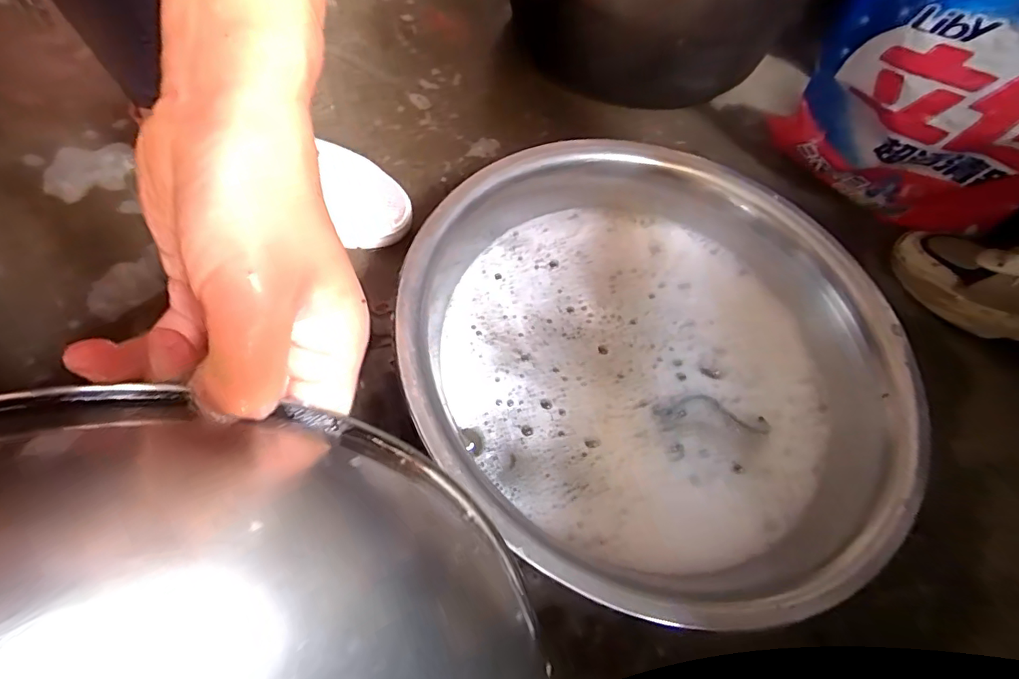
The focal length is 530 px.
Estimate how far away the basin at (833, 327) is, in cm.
36.9
